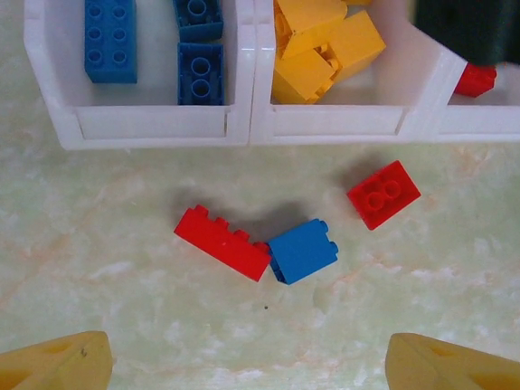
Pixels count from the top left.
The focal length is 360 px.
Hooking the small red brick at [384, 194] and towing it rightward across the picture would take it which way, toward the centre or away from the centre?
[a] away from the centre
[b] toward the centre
[a] away from the centre
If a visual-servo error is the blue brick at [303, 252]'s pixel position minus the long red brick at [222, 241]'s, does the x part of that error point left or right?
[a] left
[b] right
[b] right
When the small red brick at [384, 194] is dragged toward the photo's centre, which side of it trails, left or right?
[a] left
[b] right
[b] right
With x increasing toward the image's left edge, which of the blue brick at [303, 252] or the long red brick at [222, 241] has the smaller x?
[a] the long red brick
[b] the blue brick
[b] the blue brick
